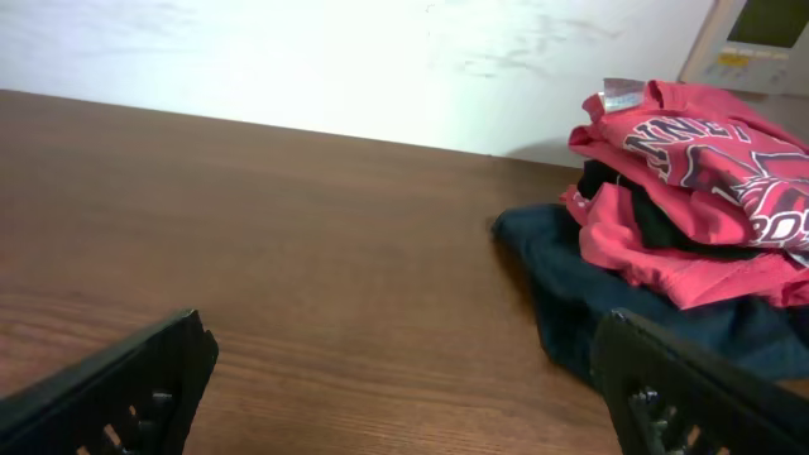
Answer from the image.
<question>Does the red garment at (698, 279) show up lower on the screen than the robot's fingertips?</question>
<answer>no</answer>
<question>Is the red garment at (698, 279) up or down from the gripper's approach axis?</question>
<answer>down</answer>
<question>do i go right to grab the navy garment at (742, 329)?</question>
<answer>yes</answer>
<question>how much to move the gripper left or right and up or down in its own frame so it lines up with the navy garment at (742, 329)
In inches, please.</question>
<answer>right by 9.6 and down by 4.6</answer>
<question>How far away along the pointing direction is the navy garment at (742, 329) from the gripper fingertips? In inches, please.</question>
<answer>6.5</answer>
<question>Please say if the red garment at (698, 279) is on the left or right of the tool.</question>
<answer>right</answer>
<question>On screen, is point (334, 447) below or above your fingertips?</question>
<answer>below</answer>
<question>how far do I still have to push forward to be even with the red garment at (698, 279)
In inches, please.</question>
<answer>6.6</answer>
